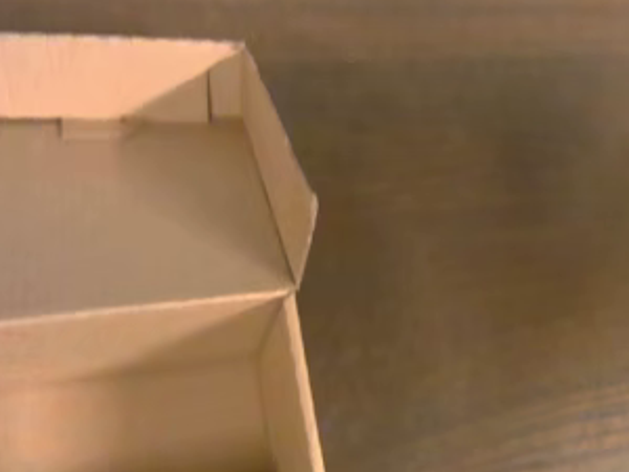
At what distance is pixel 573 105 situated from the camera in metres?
0.459

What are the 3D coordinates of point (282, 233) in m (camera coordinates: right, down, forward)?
(-0.012, 0.000, 0.289)

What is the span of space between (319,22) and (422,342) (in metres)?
0.212

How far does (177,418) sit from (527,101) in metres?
0.298

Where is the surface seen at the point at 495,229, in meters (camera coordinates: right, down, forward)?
(0.112, -0.004, 0.412)

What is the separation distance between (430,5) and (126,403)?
1.035 ft

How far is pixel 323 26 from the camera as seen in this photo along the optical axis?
443 millimetres

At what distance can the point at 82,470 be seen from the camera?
32.7cm

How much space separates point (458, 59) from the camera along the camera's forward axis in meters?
0.454

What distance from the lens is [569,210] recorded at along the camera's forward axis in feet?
1.399

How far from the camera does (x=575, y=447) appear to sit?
367 millimetres

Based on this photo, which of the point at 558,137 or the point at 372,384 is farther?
the point at 558,137

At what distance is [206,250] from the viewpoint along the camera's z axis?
0.282 m

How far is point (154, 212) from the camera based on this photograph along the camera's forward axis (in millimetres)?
299

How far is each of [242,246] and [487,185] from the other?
0.197m

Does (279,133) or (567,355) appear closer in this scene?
(279,133)

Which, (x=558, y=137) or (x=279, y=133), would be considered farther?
(x=558, y=137)

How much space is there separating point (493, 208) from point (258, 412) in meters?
0.188

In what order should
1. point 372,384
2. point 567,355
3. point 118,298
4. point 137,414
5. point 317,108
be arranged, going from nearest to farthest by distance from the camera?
1. point 118,298
2. point 137,414
3. point 372,384
4. point 567,355
5. point 317,108

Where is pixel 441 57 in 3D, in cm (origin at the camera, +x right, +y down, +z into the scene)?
(8.4, -11.7, 45.2)

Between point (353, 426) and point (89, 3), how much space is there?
0.277 meters

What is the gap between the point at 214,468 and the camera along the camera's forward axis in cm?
33.4

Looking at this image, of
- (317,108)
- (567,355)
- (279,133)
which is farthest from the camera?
(317,108)
